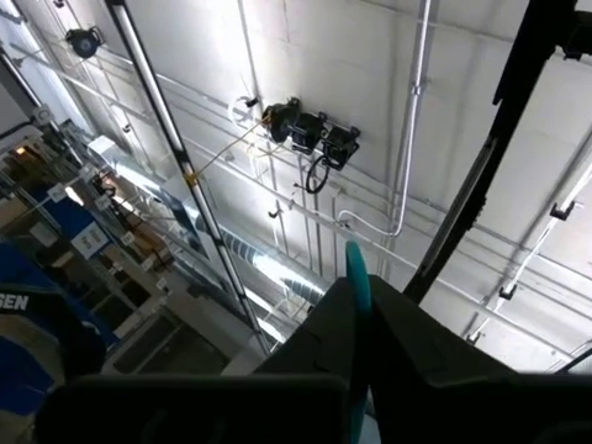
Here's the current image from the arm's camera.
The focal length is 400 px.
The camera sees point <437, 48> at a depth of 200.1 centimetres.
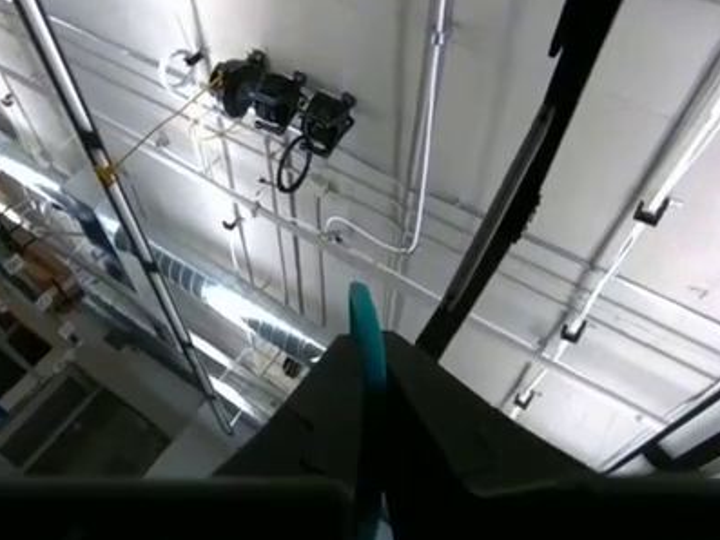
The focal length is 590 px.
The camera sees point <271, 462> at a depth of 6.1 centimetres.
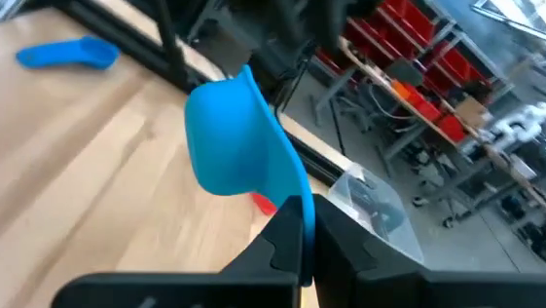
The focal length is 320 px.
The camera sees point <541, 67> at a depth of 398.6 centimetres.
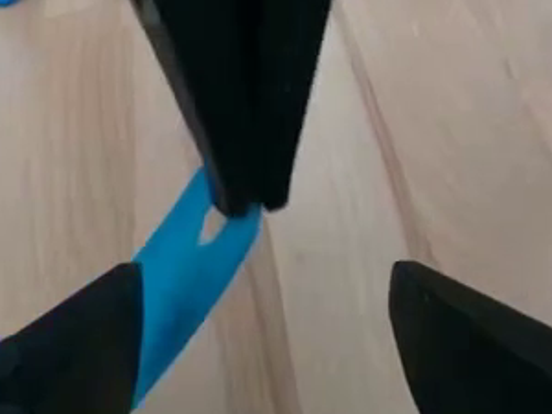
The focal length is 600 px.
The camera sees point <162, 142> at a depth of 22.4 centimetres.
